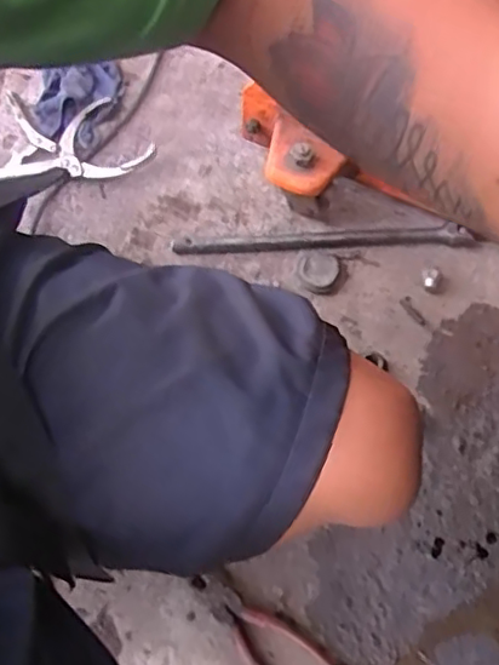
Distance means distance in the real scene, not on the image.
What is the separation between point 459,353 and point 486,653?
0.306 meters

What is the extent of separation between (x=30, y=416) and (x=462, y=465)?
0.487m

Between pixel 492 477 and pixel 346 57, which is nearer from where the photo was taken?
pixel 346 57

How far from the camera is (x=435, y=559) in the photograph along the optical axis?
688 millimetres

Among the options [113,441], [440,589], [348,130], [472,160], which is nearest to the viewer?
[472,160]

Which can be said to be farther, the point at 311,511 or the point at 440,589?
the point at 440,589

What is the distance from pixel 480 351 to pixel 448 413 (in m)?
0.082

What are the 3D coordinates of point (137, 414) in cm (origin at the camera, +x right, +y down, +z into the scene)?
(-6.4, 4.7, 40.1)

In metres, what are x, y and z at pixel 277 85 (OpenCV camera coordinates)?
(0.011, -0.096, 0.271)

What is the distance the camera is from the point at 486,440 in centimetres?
74.3

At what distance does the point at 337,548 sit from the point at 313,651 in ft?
0.319

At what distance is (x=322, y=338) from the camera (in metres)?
0.444

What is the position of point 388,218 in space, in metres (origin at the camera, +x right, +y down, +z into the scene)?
(0.166, -0.137, 0.834)

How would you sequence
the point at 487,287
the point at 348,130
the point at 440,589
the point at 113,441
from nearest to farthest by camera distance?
the point at 348,130 → the point at 113,441 → the point at 440,589 → the point at 487,287

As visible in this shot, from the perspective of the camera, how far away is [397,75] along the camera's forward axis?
23.1 cm

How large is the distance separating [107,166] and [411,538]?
0.561 metres

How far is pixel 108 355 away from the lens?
0.406 metres

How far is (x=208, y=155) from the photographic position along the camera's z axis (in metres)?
0.884

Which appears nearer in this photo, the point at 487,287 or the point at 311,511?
the point at 311,511

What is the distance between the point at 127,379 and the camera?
40.2 centimetres

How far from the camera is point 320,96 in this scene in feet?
0.841

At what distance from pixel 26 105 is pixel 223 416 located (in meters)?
0.670

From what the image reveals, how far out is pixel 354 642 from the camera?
0.660 m
